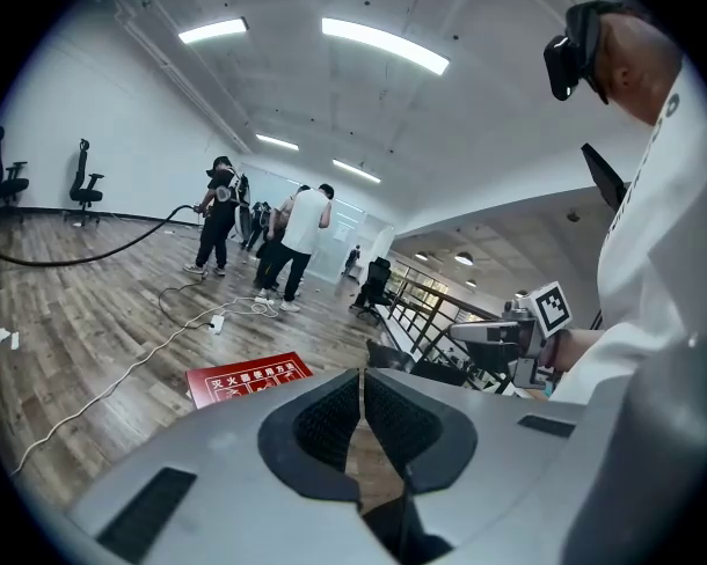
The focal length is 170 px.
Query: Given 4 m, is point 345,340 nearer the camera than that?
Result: Yes.
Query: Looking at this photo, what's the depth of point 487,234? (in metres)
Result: Point 487,234 sits about 4.294 m away.
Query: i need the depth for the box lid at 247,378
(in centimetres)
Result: The box lid at 247,378 sits about 39.4 cm away.
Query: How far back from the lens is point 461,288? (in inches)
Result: Roughly 251.5 in from the viewpoint.
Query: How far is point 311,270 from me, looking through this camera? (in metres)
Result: About 5.010 m from the camera.
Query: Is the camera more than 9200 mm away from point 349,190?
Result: No.
